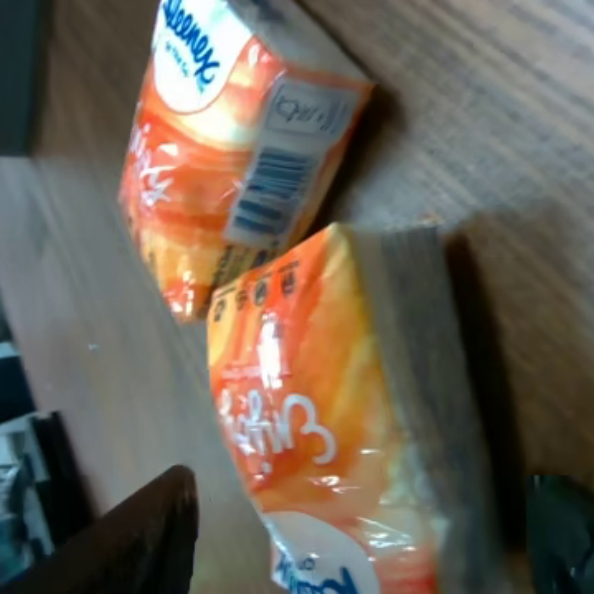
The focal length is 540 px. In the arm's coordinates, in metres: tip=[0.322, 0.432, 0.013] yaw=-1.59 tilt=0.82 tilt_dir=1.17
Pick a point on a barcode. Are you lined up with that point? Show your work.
Barcode: pixel (273, 174)
Where the gripper would land if it went straight down: (361, 492)
Error right in the picture ≈ -0.034 m
Error up in the picture ≈ 0.056 m
Picture right, in the arm's axes = (cos(yaw), sin(yaw)) = (cos(-1.59), sin(-1.59)) = (-0.019, -1.000)
Picture up, in the arm's axes = (-sin(yaw), cos(yaw)) = (1.000, -0.019)
Move = error right × picture right + error up × picture up = -0.034 × (-0.019, -1.000) + 0.056 × (1.000, -0.019) = (0.057, 0.033) m
Target = tip + move = (0.322, 0.432) + (0.057, 0.033) = (0.379, 0.465) m
Distance to move = √(0.057² + 0.033²) = 0.066 m
Lined up (within 0.02 m)? 0.066 ≥ 0.02, so no
